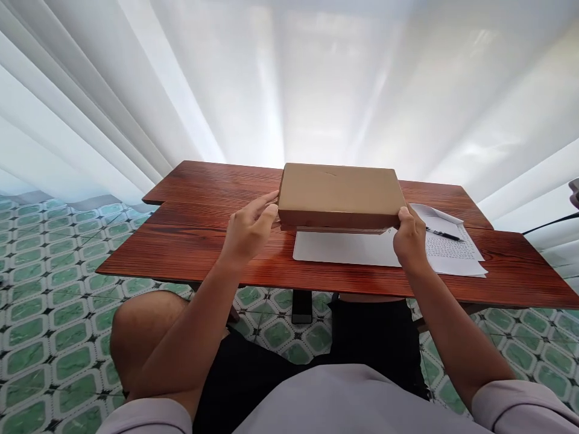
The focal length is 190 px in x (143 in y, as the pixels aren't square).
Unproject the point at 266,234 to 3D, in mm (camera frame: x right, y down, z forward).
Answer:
(-28, 29, 247)

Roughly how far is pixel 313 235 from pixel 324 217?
0.107 m

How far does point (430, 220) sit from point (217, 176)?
0.623 m

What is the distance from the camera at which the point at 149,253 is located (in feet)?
1.414

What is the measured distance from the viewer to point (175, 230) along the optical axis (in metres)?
0.467

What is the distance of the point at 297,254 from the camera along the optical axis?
0.407 metres

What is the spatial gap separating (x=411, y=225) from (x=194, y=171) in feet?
2.047

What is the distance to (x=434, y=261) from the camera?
0.407 meters

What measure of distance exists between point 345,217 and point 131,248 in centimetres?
45.3

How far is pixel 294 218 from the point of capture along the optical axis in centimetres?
32.3

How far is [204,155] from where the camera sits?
2.425ft

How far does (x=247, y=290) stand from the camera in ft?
2.754

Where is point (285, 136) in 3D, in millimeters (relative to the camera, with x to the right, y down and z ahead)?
(-8, -314, 571)

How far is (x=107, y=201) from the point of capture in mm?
1205

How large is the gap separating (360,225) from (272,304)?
2.241 feet

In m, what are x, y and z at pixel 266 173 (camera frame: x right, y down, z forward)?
(-0.062, -0.159, 0.538)

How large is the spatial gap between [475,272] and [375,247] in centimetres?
23.6

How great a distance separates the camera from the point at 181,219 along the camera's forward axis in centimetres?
48.2
